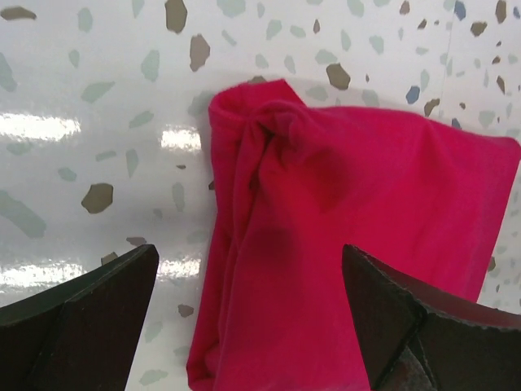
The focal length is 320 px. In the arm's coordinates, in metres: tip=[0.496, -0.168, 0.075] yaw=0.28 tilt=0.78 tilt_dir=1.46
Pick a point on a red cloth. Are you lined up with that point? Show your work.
Red cloth: pixel (404, 186)
Where the gripper would land, going straight down: (219, 224)
Error right in the image: about 0.121 m
Error up in the image: about 0.022 m
Image right, in the arm's axes = (cos(yaw), sin(yaw)) = (cos(0.28), sin(0.28)) = (0.961, 0.276)
Image up, in the arm's axes = (-sin(yaw), cos(yaw)) = (-0.276, 0.961)
Move = error right * image right + error up * image up = 0.121 * (0.961, 0.276) + 0.022 * (-0.276, 0.961) = (0.110, 0.055) m
New position = tip + move = (0.496, -0.168) + (0.110, 0.055) = (0.606, -0.113) m
Distance to move = sqrt(0.110^2 + 0.055^2) = 0.123 m
Lined up (within 0.02 m)? 0.123 >= 0.02, so no
